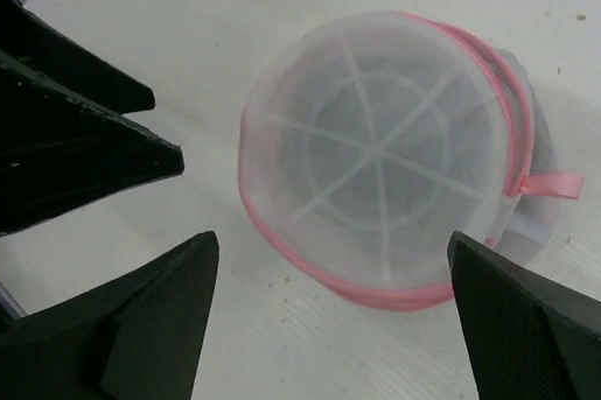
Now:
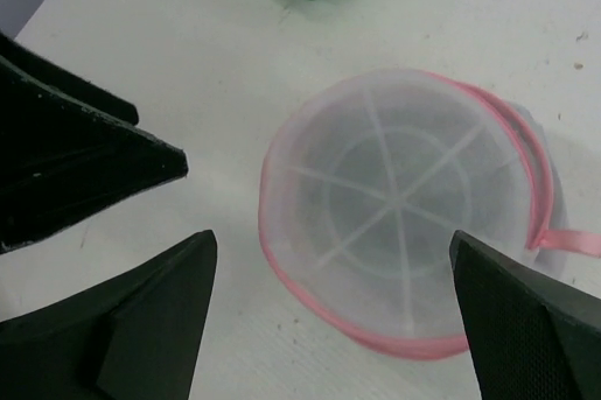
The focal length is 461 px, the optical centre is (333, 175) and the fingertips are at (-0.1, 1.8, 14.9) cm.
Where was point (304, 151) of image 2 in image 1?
[283, 101]
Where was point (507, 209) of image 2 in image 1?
[484, 153]
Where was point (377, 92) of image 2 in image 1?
[353, 36]
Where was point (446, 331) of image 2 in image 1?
[424, 280]
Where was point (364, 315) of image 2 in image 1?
[343, 265]
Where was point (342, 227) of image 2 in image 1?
[322, 178]
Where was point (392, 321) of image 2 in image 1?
[371, 271]
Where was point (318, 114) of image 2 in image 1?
[295, 62]
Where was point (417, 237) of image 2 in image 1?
[396, 185]
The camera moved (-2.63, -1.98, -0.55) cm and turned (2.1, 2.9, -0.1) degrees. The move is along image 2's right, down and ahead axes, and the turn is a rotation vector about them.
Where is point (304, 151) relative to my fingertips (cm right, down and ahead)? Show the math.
Same point in image 1: (283, 101)
Lens distortion: small
Without the rotation = (283, 101) rotated by (-2.1, -2.9, 0.1) degrees = (260, 118)
Disparity in x = 260 − 304 = -44 px
Pixels from centre = 260 − 333 = -73 px
Depth = (focal length × move right − pixels from centre × move ahead) / disparity = (461 × (-2.63) − (-73) × (-0.55)) / (-44) = (-1212.43 − 40.15) / (-44) = -1252.58 / (-44) = 28.5 cm
Right of the camera = (x − centre x) × depth / focal length = (304 − 333) × 28.5 / 461 = -1.8 cm
Down from the camera = (y − centre y) × depth / focal length = (151 − 175) × 28.5 / 461 = -1.5 cm
From the fingertips = (right, down, depth) − fingertips = (-1.8, -1.5, 28.5) − (-0.1, 1.8, 14.9) = (-1.7, -3.3, 13.6) cm
Would closing now pinch that exact spot? no
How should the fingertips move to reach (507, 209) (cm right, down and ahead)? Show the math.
Same point in image 1: (484, 153)
Lens distortion: small
Without the rotation = (484, 153) rotated by (-2.1, -2.9, 0.1) degrees = (458, 170)
Disparity in x = 458 − 507 = -49 px
Pixels from centre = 458 − 333 = 125 px
Depth = (focal length × move right − pixels from centre × move ahead) / disparity = (461 × (-2.63) − 125 × (-0.55)) / (-49) = (-1212.43 − (-68.75)) / (-49) = -1143.68 / (-49) = 23.3 cm
Right of the camera = (x − centre x) × depth / focal length = (507 − 333) × 23.3 / 461 = 8.8 cm
Down from the camera = (y − centre y) × depth / focal length = (209 − 175) × 23.3 / 461 = 1.7 cm
From the fingertips = (right, down, depth) − fingertips = (8.8, 1.7, 23.3) − (-0.1, 1.8, 14.9) = (8.9, -0.1, 8.4) cm
Would closing now pinch that exact spot? no
